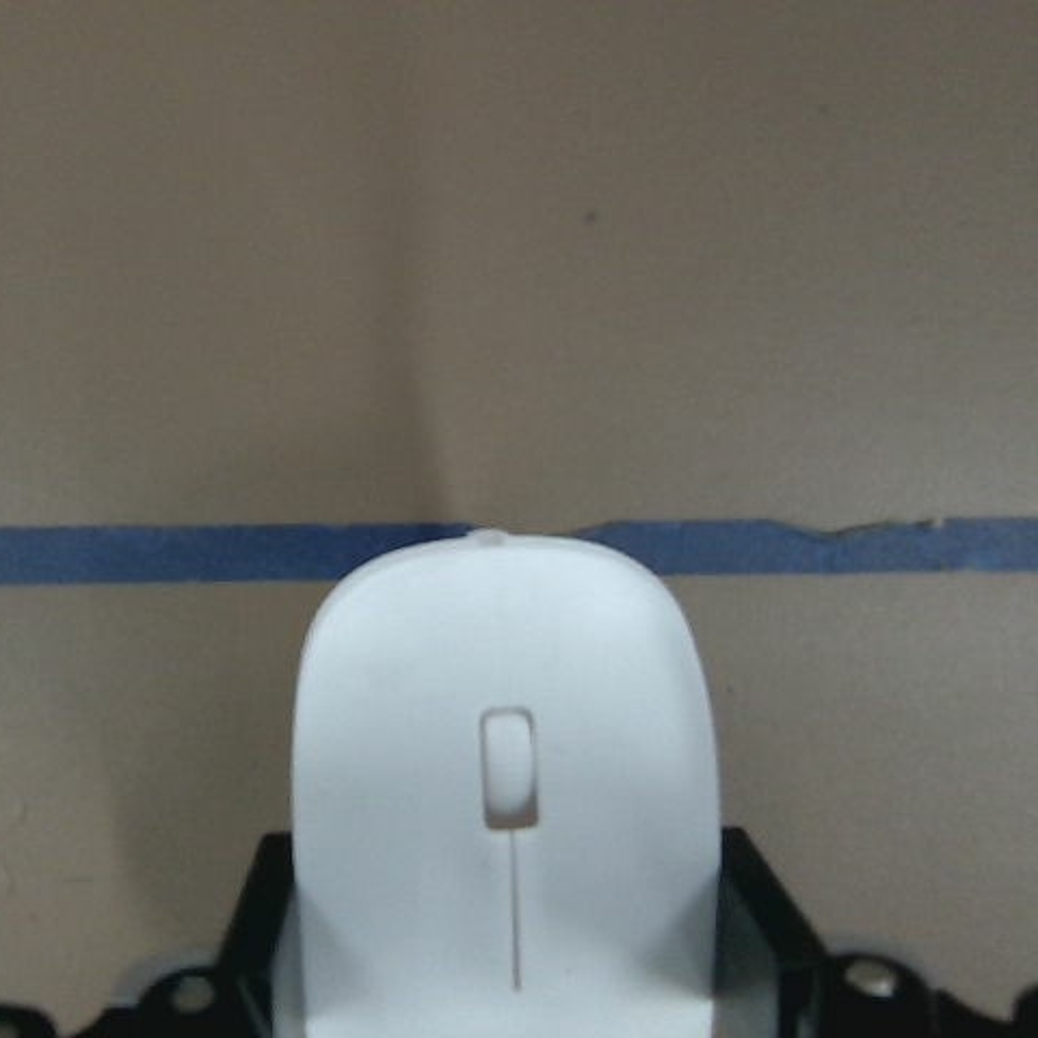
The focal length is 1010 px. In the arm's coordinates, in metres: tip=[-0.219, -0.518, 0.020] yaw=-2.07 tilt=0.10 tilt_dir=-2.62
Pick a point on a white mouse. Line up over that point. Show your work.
White mouse: pixel (504, 783)
Where the gripper would land: (500, 881)
Offset right in the picture ≈ -0.002 m
Offset up in the picture ≈ 0.027 m
Picture right, in the arm's axes = (cos(yaw), sin(yaw)) = (cos(-2.07), sin(-2.07)) = (-0.479, -0.878)
Picture up, in the arm's axes = (-sin(yaw), cos(yaw)) = (0.878, -0.479)
Move = offset right × picture right + offset up × picture up = -0.002 × (-0.479, -0.878) + 0.027 × (0.878, -0.479) = (0.025, -0.011) m
Goal = tip + move = (-0.219, -0.518) + (0.025, -0.011) = (-0.194, -0.529) m
Distance to move = √(0.025² + (-0.011)²) = 0.027 m
Lined up to begin with (within 0.02 m)? 0.027 ≥ 0.02, so no
